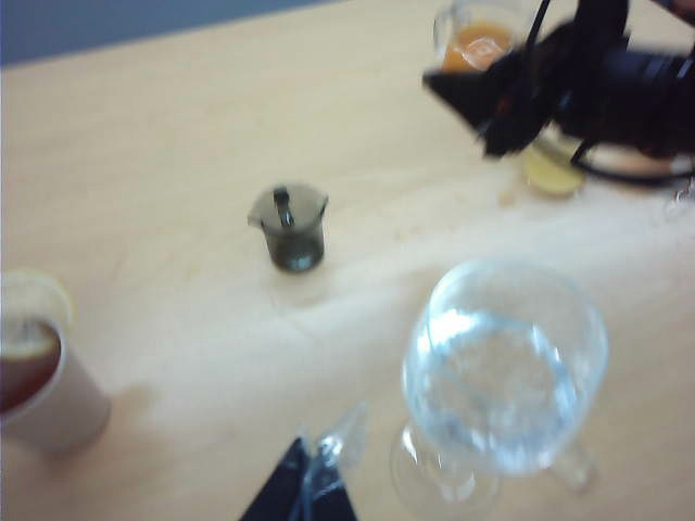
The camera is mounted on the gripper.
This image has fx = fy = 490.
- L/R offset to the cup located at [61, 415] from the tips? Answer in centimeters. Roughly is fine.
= left by 18
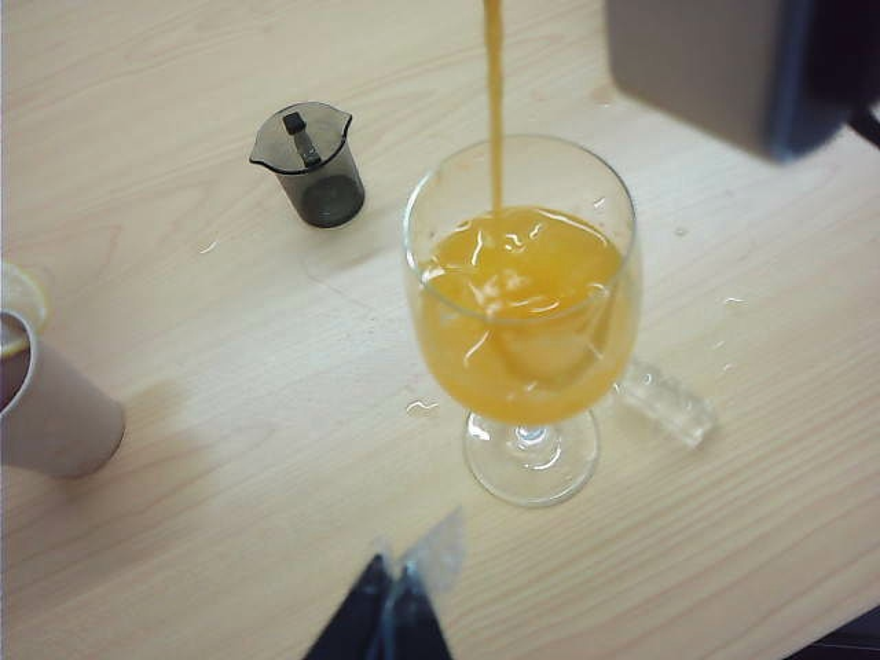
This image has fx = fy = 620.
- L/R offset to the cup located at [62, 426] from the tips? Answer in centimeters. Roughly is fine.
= left by 20
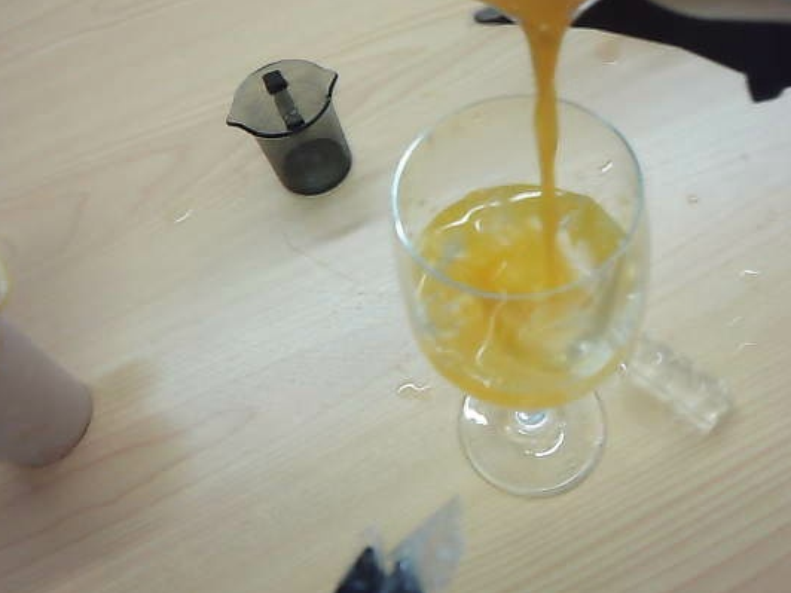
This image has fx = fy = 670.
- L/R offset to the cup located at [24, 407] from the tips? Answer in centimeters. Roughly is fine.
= left by 20
